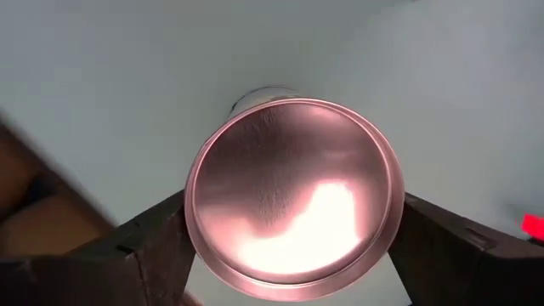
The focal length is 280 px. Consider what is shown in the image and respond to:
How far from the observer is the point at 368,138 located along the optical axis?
0.08 meters

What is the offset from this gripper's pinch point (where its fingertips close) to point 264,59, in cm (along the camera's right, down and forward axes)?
(-1.4, -8.5, 9.3)

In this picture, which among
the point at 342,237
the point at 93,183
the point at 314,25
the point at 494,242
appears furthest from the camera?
the point at 93,183

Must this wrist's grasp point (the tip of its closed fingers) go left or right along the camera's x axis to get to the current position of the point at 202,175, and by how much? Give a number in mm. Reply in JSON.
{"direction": "left", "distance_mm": 31}

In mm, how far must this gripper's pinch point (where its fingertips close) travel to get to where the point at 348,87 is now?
122

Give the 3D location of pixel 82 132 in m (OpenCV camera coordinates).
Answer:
(-0.157, -0.016, 0.230)

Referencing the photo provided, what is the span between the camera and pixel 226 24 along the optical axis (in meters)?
0.20

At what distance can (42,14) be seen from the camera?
0.21m

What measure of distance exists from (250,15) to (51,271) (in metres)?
0.19

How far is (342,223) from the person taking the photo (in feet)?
0.29

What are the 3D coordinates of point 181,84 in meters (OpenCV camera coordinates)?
(-0.068, -0.051, 0.212)

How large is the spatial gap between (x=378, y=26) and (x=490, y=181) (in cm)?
14.5

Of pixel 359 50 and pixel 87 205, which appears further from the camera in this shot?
pixel 87 205

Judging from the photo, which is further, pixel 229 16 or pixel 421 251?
pixel 229 16

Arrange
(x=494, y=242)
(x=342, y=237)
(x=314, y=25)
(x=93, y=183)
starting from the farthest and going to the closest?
(x=93, y=183)
(x=314, y=25)
(x=342, y=237)
(x=494, y=242)

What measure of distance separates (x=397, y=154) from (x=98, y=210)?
0.858 ft

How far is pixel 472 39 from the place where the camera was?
7.31 inches

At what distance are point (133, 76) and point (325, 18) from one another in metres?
0.15

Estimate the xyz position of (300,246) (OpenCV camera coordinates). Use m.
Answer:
(0.010, 0.031, 0.090)

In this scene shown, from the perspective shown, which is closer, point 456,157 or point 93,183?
point 456,157

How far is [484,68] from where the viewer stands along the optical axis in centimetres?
19.0

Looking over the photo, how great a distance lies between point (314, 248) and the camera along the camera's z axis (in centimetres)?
9.1

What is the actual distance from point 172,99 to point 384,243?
0.601 feet

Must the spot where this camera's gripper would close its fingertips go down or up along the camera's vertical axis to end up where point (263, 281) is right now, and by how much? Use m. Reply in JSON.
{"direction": "down", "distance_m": 0.023}

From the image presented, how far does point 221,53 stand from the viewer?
0.20 m

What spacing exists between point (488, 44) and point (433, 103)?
1.96 inches

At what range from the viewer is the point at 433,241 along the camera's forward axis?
0.239 ft
